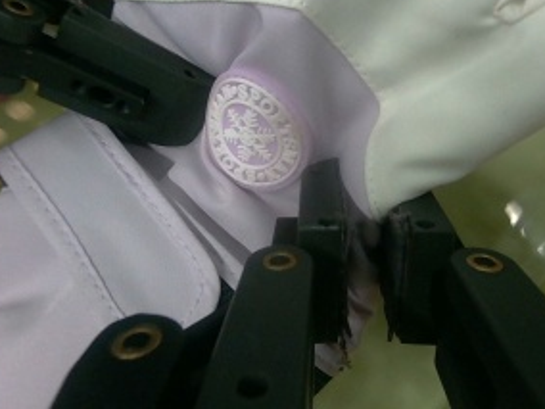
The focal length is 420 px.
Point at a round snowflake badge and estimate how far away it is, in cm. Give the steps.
Location: (252, 129)
Edges: (211, 96), (290, 175)
Size in pixels = sqrt((290 - 211)^2 + (175 - 96)^2) = 112 px
Physical size: about 2.5 cm
Distance from the camera = focal length * physical size / size in pixels = 420 * 2.5 / 112 = 9.4 cm
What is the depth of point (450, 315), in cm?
7.5
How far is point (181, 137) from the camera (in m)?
0.098
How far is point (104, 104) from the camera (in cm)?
8.9
